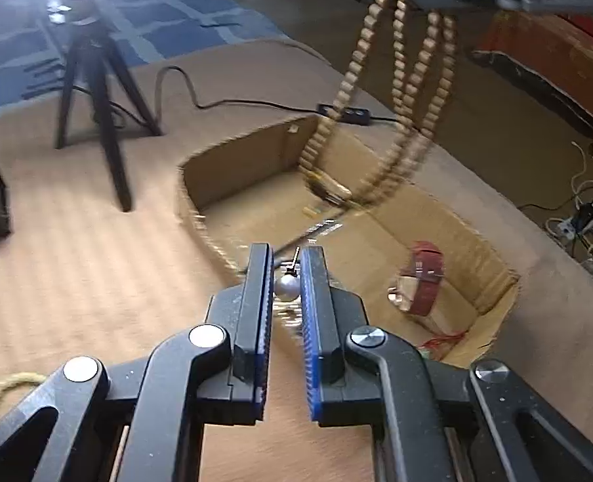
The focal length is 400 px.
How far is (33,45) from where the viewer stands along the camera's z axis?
53.8 cm

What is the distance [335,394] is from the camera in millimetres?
76

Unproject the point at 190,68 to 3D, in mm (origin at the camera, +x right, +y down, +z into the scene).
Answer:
(-151, -240, 521)

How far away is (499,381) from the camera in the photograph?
0.07m

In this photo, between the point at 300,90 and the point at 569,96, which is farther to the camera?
the point at 569,96

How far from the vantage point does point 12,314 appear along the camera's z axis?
0.27 meters

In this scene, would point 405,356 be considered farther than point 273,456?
No

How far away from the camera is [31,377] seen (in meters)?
0.24

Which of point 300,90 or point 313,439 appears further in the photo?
point 300,90

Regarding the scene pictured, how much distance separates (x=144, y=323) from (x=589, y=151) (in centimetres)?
152.1

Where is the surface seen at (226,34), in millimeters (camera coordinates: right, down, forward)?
(-122, -355, 629)

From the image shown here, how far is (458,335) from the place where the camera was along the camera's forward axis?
31.2cm

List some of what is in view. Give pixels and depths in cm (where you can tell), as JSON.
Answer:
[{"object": "open cardboard box", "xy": [210, 226]}, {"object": "bead string", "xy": [412, 81]}, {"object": "red-strapped watch", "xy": [426, 272], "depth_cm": 28.2}]

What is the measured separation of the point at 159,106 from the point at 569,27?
170.1cm

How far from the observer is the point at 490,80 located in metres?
1.38

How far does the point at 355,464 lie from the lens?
0.25m

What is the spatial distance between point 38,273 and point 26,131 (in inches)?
8.25

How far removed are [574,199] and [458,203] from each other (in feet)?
2.75
